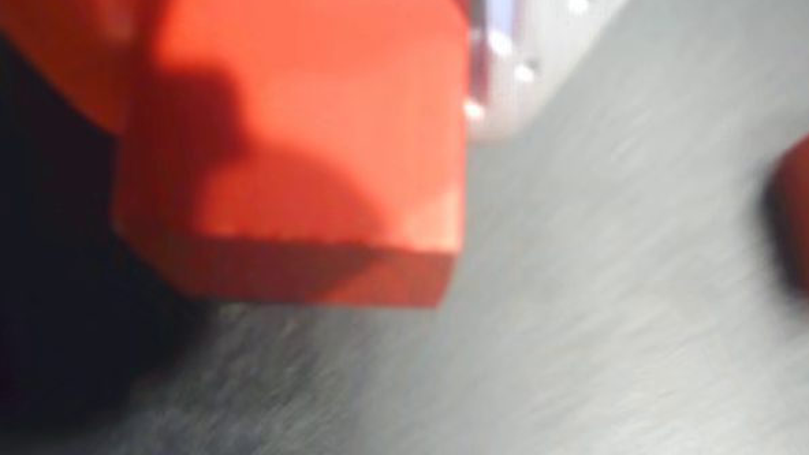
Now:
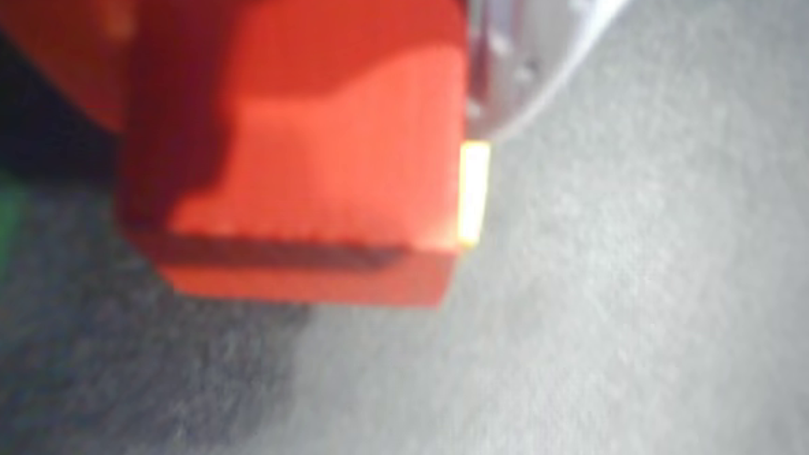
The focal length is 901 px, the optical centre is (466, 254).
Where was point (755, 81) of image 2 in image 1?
out of view
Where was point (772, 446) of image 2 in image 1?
out of view
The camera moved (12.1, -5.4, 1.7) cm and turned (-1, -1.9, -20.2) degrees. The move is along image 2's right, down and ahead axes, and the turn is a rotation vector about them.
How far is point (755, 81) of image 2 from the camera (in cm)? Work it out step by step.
Match in image 1: out of view, so can't triangulate
Depth ≈ 17.9 cm
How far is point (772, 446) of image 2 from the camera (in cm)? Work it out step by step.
Match in image 1: out of view, so can't triangulate
Depth ≈ 16.7 cm
